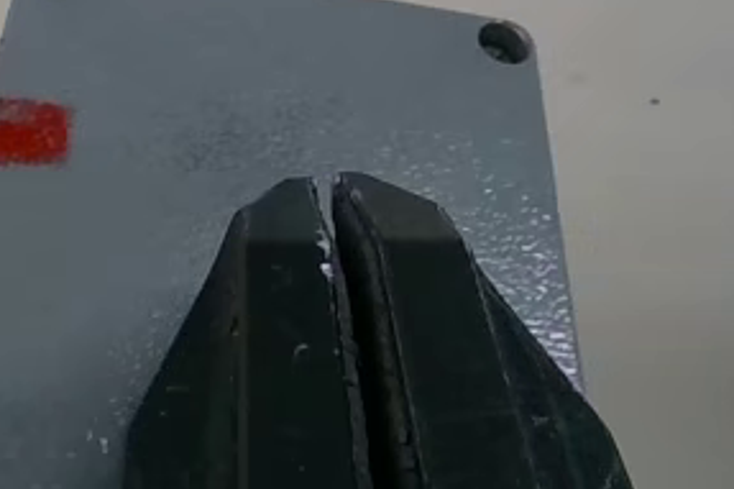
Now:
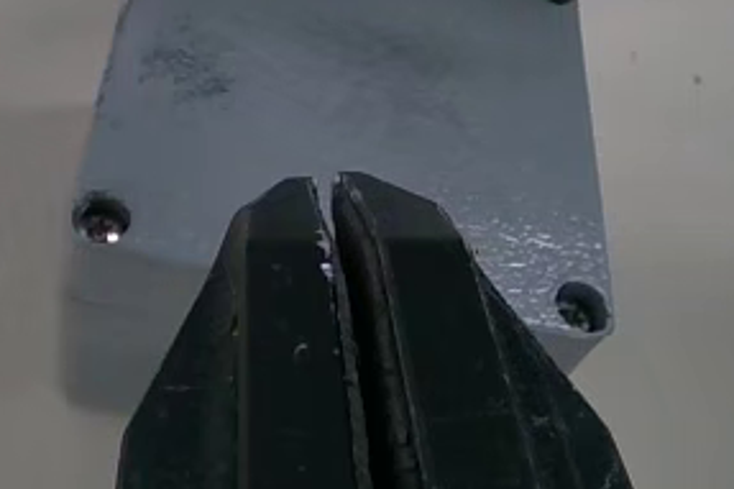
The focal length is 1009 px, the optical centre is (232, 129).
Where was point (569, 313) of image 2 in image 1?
hidden
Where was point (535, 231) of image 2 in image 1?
hidden
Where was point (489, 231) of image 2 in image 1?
hidden
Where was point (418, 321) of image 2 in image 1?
on the gripper
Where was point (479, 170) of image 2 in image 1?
hidden
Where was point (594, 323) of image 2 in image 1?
hidden
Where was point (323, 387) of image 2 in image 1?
on the gripper
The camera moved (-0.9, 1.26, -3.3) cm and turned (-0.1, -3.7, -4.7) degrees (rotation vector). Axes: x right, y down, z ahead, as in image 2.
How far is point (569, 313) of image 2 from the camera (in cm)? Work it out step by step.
In image 1: hidden, so can't triangulate
Depth by eye ≈ 13.6 cm
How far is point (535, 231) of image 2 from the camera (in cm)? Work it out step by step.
In image 1: hidden, so can't triangulate
Depth by eye ≈ 14.0 cm
